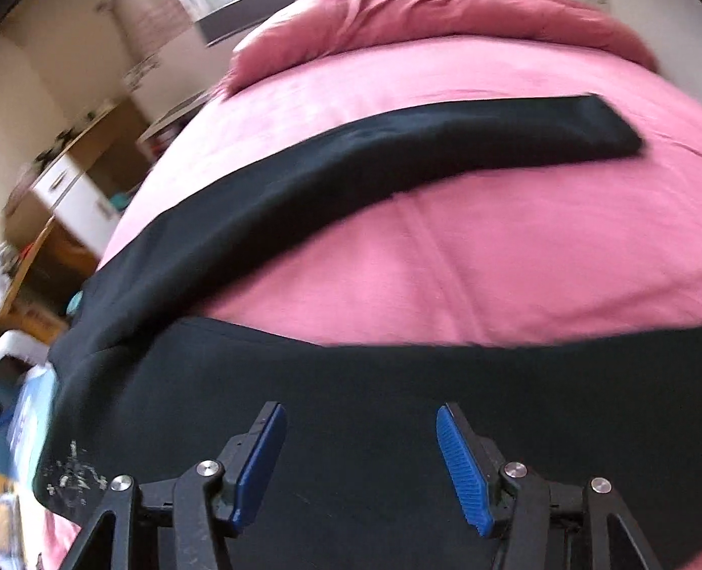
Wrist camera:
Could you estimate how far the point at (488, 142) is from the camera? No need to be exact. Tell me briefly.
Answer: The point at (488, 142) has a depth from the camera of 25 cm.
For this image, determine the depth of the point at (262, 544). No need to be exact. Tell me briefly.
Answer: The distance between the lens and the point at (262, 544) is 12 cm.
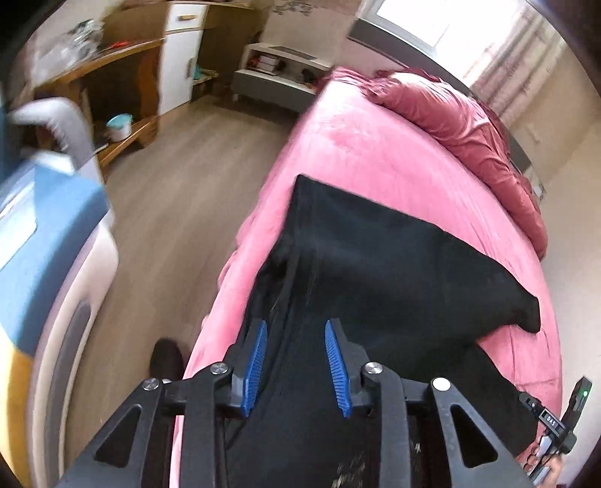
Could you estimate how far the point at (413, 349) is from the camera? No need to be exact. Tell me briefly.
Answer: The point at (413, 349) has a depth from the camera of 20 cm.
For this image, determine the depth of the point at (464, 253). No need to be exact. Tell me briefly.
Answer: The distance between the lens and the point at (464, 253) is 33 cm.
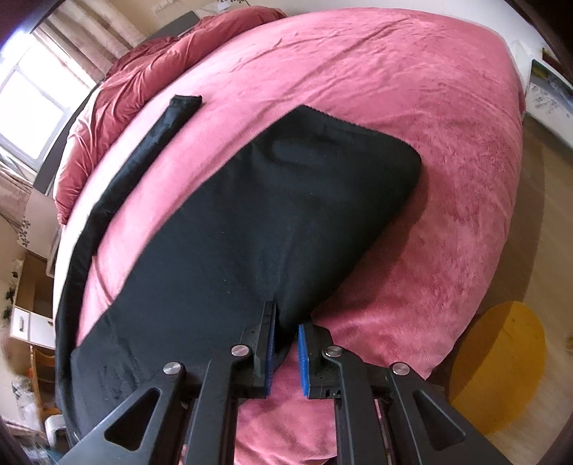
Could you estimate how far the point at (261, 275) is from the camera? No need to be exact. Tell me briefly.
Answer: The point at (261, 275) has a depth from the camera of 15 cm.
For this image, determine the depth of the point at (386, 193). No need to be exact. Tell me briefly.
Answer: The distance between the lens and the point at (386, 193) is 12 cm.
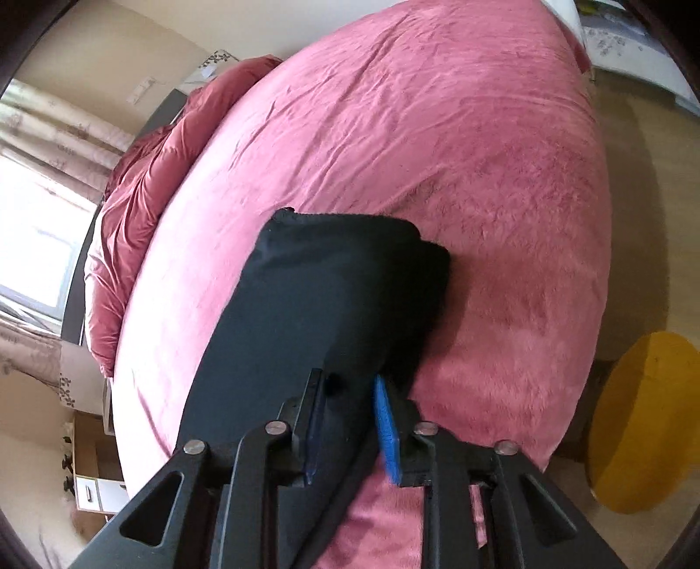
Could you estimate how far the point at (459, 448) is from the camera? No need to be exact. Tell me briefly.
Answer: The point at (459, 448) has a depth from the camera of 6 cm.
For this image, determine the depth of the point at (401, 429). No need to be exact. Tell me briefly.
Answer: The distance between the lens and the point at (401, 429) is 8 cm.
